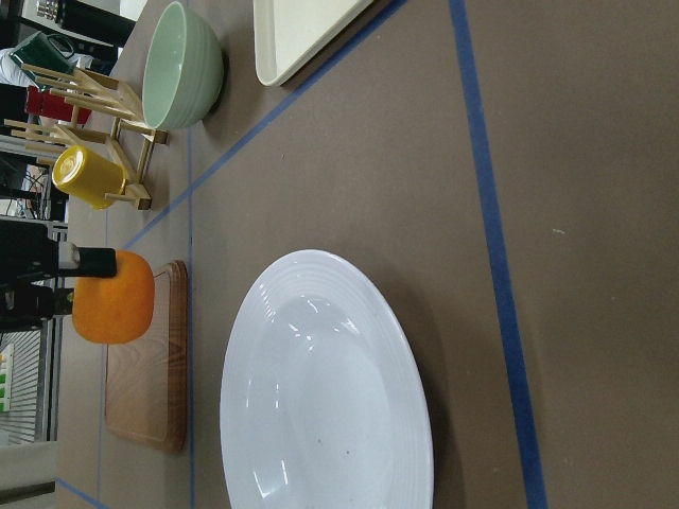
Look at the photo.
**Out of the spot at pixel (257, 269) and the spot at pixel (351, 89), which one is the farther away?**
The spot at pixel (257, 269).

